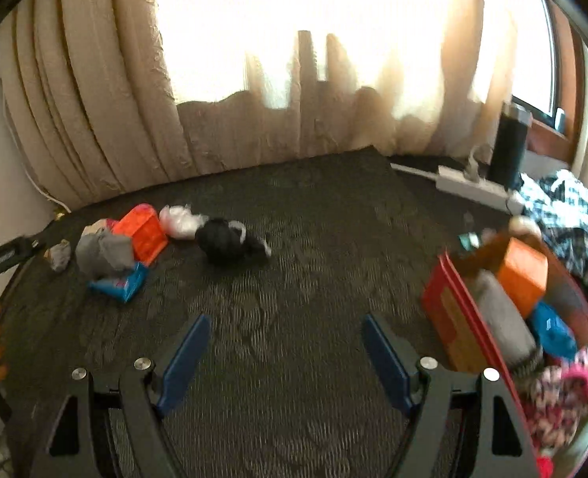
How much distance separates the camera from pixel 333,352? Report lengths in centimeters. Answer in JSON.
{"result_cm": 17.6}
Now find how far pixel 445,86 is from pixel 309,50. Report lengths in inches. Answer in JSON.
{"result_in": 10.3}
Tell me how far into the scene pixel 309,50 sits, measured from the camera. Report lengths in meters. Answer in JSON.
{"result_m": 0.330}
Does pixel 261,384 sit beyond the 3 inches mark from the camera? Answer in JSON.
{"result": true}
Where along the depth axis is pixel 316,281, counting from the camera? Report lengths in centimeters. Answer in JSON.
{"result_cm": 23.4}
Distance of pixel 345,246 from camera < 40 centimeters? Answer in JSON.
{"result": true}
